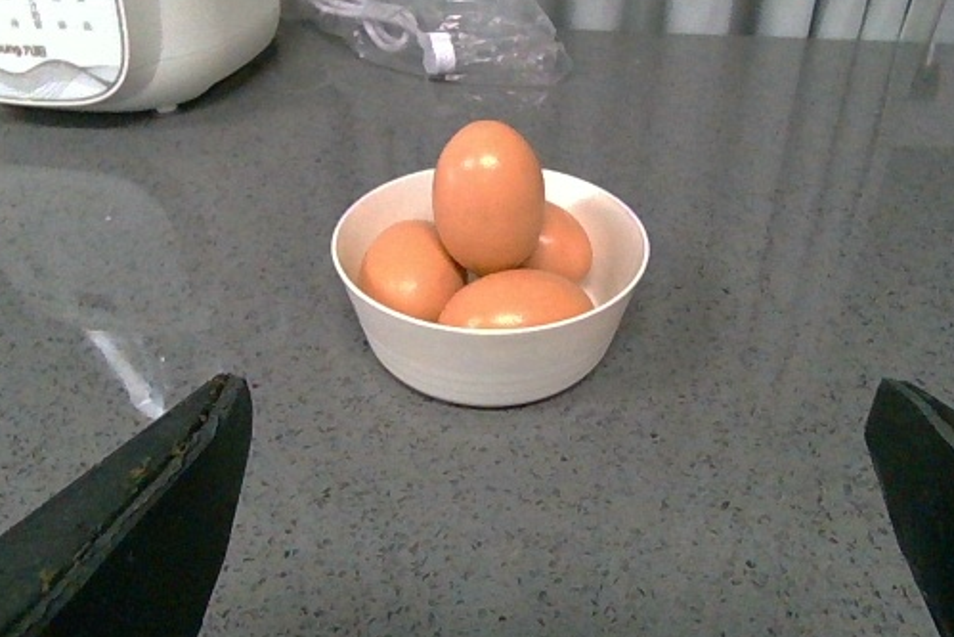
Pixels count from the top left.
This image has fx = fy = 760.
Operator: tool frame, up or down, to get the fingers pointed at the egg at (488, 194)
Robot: down
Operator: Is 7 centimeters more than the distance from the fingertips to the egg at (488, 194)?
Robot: no
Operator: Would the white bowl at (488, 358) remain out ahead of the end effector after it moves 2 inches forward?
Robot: yes
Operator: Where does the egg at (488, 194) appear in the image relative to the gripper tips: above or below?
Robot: above
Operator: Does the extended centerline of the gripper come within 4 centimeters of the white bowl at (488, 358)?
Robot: no
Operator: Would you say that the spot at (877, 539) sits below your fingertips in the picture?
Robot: yes
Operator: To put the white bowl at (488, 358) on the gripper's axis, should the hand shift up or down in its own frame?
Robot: down
